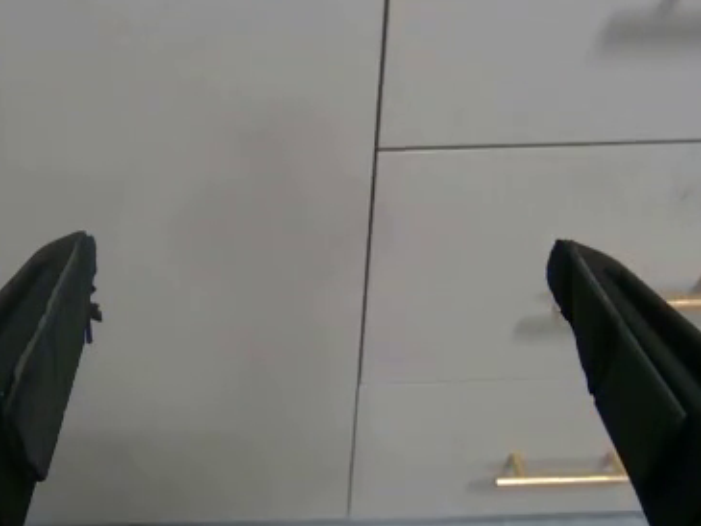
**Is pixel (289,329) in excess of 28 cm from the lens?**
Yes.

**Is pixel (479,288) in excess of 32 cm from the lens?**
Yes.

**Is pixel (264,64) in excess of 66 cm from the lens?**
No.

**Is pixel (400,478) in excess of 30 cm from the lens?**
Yes.

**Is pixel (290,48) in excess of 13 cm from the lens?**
Yes.

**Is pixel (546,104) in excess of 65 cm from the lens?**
No.

